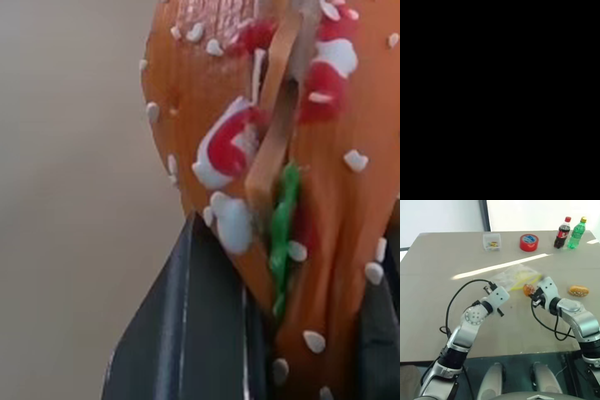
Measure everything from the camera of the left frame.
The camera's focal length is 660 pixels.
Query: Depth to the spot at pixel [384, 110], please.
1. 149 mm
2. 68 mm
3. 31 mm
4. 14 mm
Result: 2.
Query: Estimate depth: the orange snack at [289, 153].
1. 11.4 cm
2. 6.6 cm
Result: 2.
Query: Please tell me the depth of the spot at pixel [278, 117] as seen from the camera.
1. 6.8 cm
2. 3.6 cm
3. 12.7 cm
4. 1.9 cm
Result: 1.
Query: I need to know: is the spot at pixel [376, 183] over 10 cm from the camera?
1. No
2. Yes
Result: 1.
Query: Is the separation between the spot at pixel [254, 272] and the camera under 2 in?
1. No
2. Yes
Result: 1.
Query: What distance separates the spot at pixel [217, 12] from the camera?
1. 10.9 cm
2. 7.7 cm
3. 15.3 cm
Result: 2.
